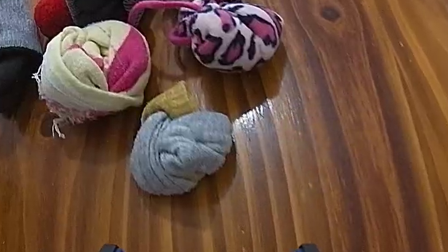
Drawing a vertical divider line midway between the blue-grey roll seen at (181, 152) and the red ball, which side of it is the red ball on, left or right? -> left
If a robot that mixes up left and right were told to grab the one on the right in this view, which of the red ball or the leopard-print roll seen at (234, 32) would it grab? -> the red ball
